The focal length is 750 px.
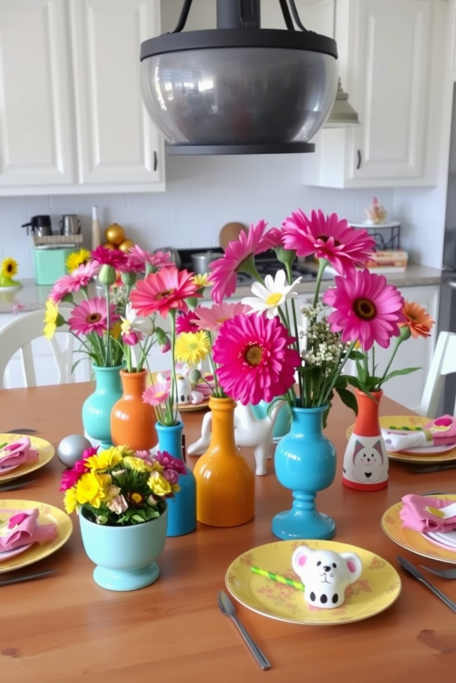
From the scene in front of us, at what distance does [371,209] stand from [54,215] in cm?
154

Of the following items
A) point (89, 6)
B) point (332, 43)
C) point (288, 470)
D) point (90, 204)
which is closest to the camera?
point (332, 43)

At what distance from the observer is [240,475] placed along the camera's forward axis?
128 cm

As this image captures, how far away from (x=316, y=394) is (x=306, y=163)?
284cm

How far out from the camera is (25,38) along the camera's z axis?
9.77 ft

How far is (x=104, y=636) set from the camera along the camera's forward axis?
1003 mm

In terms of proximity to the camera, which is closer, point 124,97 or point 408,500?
point 408,500

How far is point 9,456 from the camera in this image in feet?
4.99

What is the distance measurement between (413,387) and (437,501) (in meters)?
2.40

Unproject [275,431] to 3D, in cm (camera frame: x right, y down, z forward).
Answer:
(11, 20, 169)

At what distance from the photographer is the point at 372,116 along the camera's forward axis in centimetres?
344

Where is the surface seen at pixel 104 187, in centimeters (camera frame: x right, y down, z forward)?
(-53, -66, 323)

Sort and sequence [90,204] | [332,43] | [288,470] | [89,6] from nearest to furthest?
[332,43], [288,470], [89,6], [90,204]

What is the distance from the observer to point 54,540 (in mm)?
1231

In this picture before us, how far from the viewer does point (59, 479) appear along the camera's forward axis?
1.51 m

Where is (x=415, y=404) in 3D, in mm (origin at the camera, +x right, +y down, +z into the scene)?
(913, 308, 3672)

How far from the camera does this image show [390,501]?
1.41 metres

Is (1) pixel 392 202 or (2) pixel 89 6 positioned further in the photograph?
(1) pixel 392 202

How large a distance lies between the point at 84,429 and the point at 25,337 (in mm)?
590

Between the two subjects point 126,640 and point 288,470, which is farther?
point 288,470

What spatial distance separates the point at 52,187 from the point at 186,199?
769 mm

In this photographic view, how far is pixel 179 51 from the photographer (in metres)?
0.92

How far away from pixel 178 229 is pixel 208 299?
689mm
